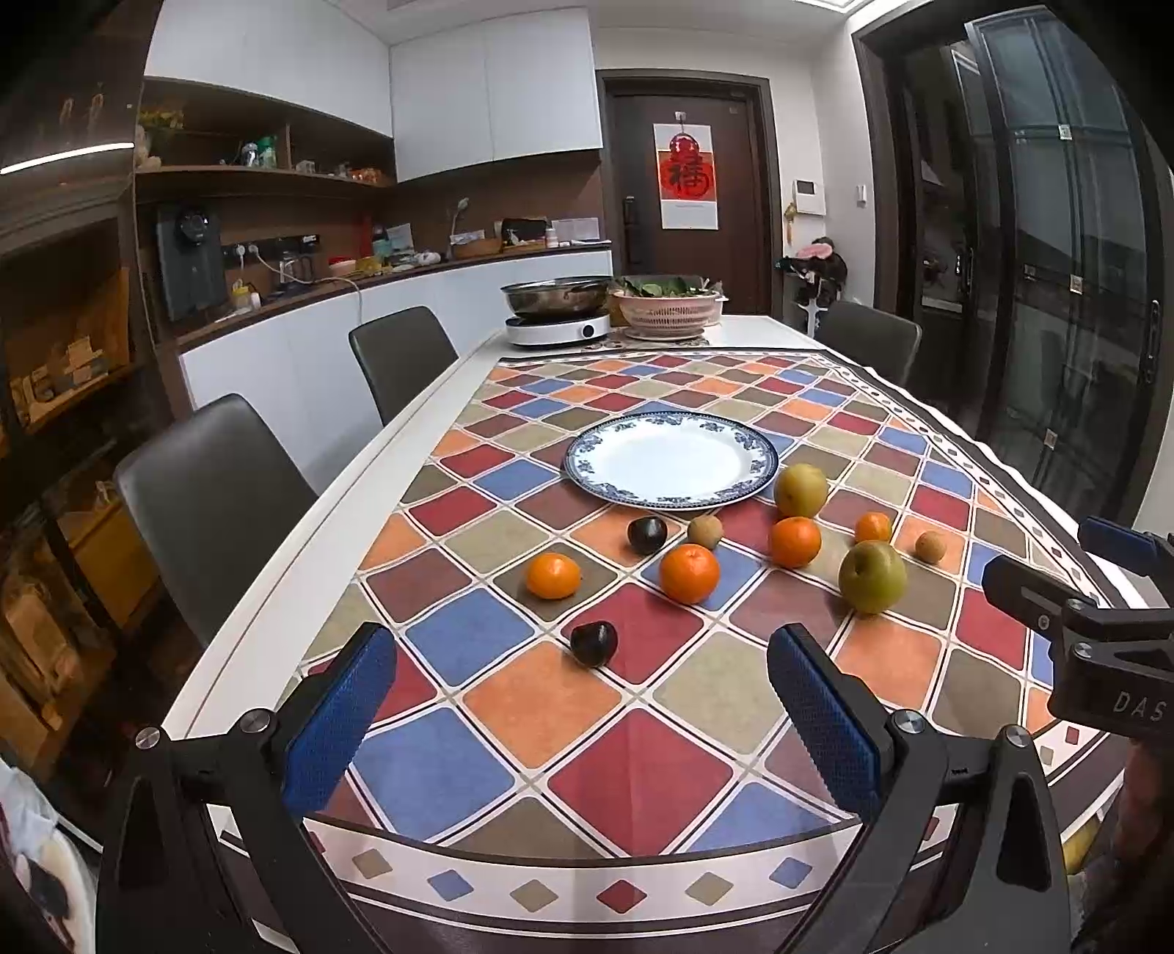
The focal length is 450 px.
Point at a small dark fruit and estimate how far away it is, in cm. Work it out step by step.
Location: (593, 641)
Endpoints: (570, 646), (617, 642)
Size in the image = √((617 − 570)² + (646 − 642)²) = 47 px
True size ≈ 2.7 cm
Distance from the camera = focal length × true size ÷ size in the image = 450 × 2.7 ÷ 47 = 25.9 cm
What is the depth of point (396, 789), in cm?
18.5
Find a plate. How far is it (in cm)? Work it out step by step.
Location: (658, 459)
Endpoints: (564, 461), (778, 461)
Size in the image = 778 − 564 = 214 px
True size ≈ 21.7 cm
Distance from the camera = focal length × true size ÷ size in the image = 450 × 21.7 ÷ 214 = 45.6 cm
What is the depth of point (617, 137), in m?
1.938
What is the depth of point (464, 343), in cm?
212.6
